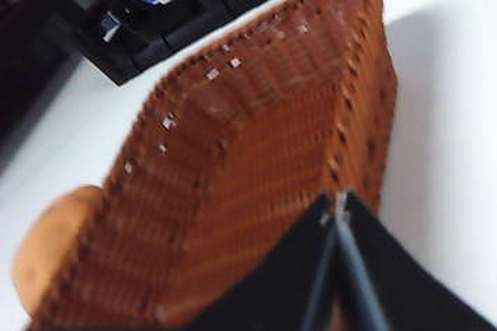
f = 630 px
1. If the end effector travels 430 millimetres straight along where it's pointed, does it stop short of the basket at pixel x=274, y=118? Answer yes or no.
No.
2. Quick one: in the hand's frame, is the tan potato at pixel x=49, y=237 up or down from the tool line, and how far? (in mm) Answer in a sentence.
The up/down offset of the tan potato at pixel x=49, y=237 from the tool axis, in the end effector's frame, is 142 millimetres down.
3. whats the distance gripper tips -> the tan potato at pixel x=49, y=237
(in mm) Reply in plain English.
Straight-line range from the fingertips to the tan potato at pixel x=49, y=237: 302 millimetres.
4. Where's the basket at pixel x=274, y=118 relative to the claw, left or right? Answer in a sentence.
To grasp the basket at pixel x=274, y=118, the jaws have to slide left.
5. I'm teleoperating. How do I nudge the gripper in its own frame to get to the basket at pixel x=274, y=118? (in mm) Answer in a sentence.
In the end effector's own frame, reaching the basket at pixel x=274, y=118 takes a move of 43 millimetres left, 103 millimetres down and 289 millimetres forward.
